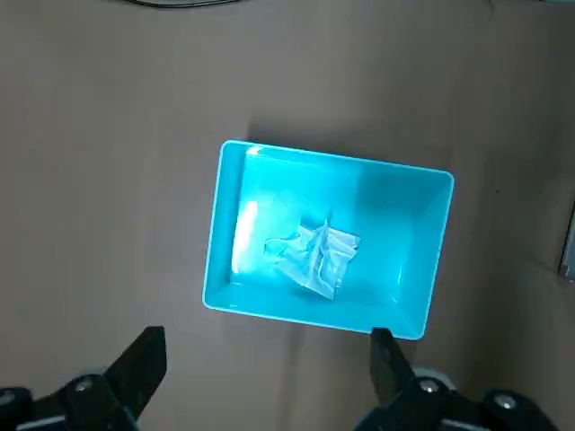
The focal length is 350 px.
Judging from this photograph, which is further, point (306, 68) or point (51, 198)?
point (51, 198)

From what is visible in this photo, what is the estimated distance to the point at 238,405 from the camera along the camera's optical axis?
2.042ft

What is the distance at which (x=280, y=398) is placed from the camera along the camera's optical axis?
61.8cm

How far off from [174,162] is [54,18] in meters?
0.305

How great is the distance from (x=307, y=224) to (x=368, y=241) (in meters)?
0.107

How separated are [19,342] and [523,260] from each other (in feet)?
2.938

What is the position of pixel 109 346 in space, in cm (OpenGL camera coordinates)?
(-32.3, -22.6, -62.0)

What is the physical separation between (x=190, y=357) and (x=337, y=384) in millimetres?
264

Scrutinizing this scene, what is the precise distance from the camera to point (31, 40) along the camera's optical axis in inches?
22.52

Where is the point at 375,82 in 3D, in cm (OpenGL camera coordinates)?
(13.9, 22.3, -56.0)

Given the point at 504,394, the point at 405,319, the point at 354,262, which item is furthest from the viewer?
the point at 354,262

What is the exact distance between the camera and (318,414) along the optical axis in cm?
61.8

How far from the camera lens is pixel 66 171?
0.592m

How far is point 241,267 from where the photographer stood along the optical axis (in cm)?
59.7

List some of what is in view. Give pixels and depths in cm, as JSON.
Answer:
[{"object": "blue box", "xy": [224, 224], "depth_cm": 53.7}, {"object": "used mask", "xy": [313, 253], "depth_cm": 53.4}]

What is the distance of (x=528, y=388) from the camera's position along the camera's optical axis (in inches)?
23.63

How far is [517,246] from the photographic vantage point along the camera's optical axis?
1.894 ft
